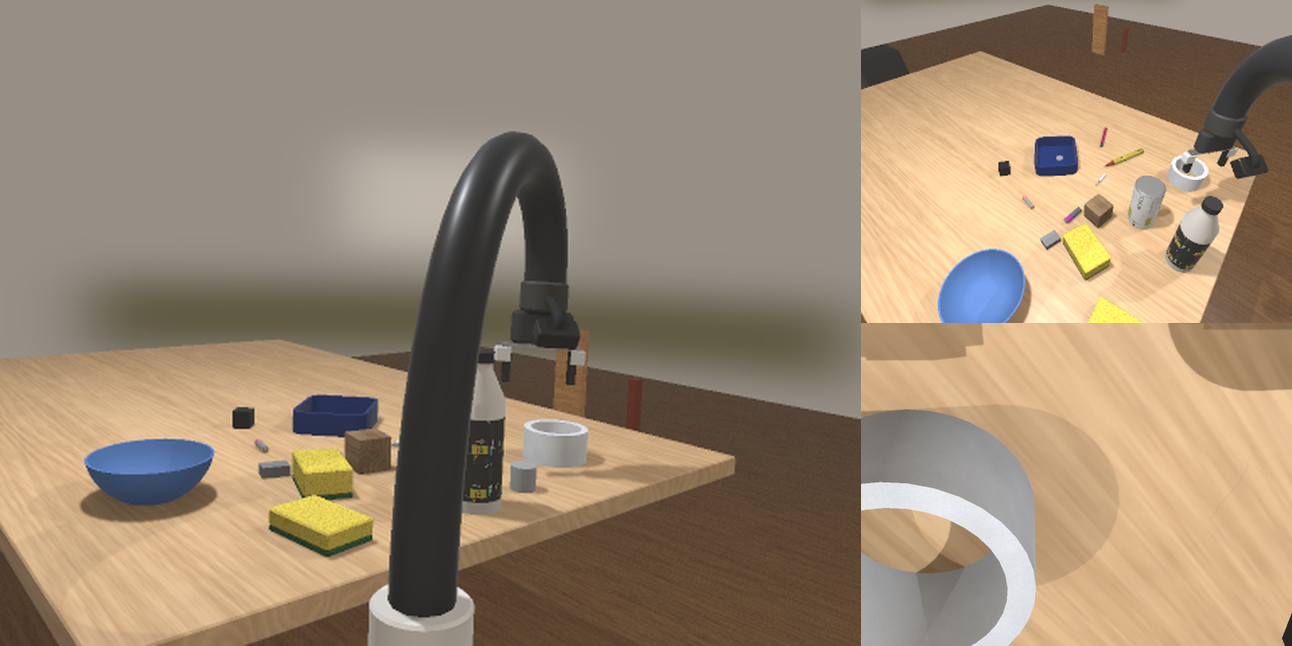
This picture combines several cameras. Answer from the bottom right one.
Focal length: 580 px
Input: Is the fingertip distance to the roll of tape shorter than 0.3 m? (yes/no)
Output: yes
